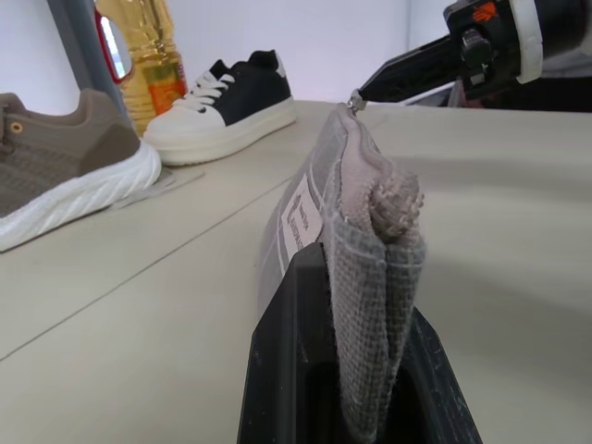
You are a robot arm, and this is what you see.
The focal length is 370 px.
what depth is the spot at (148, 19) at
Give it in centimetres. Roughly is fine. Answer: Approx. 46 cm.
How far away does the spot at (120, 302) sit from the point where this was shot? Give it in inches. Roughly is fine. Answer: Approx. 9 in.
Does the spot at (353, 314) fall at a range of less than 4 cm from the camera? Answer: Nope.
